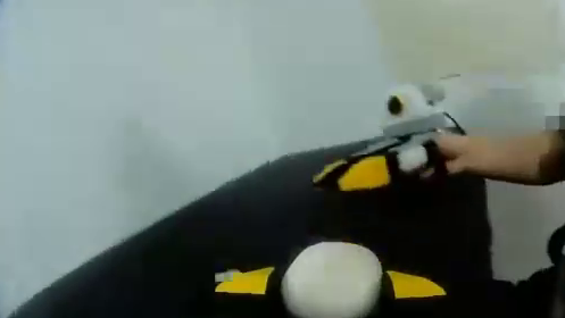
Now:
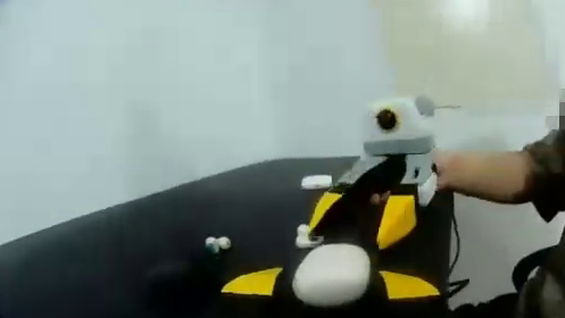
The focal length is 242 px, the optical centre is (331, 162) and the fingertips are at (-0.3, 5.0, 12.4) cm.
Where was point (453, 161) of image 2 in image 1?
[468, 145]
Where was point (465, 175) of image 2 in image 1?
[484, 158]
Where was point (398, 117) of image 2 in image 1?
[404, 104]
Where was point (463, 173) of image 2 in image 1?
[481, 156]
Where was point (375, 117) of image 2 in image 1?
[386, 104]
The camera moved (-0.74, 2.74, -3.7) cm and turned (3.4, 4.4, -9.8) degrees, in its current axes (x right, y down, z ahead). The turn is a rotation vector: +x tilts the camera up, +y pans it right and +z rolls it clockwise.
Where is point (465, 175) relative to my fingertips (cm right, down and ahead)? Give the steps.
Same point in image 1: (484, 158)
Lens distortion: too large to triangulate
Estimated depth: about 30.5 cm
Right of the camera: about 19.0 cm
Down from the camera: about 1.9 cm
From the fingertips = (right, down, depth) - fingertips = (19.0, 1.9, 30.5) - (-0.3, 5.0, 12.4) = (19.3, -3.1, 18.1) cm
Would closing now pinch that exact spot? no
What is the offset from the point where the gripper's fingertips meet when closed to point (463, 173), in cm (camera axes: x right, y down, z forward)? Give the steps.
Same point in image 1: (481, 156)
Lens distortion: too large to triangulate
Estimated depth: about 30.6 cm
Right of the camera: about 18.6 cm
Down from the camera: about 1.6 cm
From the fingertips = (right, down, depth) - fingertips = (18.6, 1.6, 30.6) - (-0.3, 5.0, 12.4) = (18.9, -3.4, 18.2) cm
Would closing now pinch that exact spot? no
